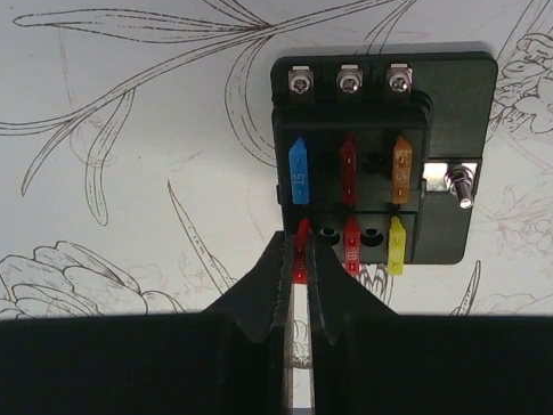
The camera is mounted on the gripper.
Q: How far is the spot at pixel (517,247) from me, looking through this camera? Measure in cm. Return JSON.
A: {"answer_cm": 17.5}
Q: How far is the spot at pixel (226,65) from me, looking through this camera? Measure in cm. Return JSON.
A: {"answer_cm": 14.6}
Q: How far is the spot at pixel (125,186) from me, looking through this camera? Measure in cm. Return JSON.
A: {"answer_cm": 18.1}
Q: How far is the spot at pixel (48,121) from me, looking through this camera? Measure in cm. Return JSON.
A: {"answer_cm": 16.7}
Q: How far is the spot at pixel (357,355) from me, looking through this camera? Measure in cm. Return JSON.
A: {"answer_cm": 3.3}
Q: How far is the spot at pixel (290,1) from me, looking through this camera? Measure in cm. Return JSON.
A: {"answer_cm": 13.1}
